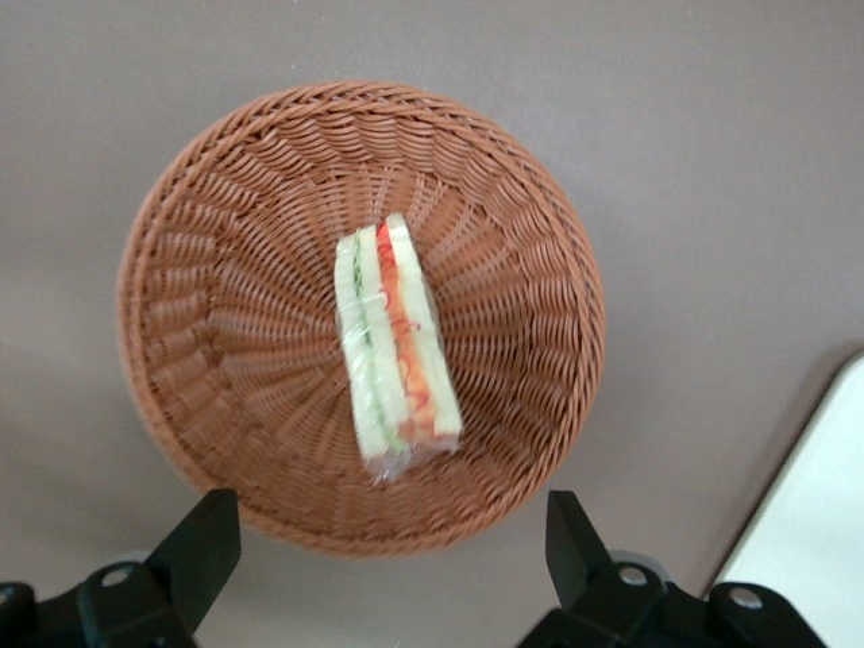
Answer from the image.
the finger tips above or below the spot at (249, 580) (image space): Above
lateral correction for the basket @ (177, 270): Left
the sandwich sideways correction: 1 centimetre to the left
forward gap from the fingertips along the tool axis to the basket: 18 centimetres
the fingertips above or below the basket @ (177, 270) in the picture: Below
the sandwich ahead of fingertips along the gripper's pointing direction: 11 centimetres
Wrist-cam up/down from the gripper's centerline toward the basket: Up
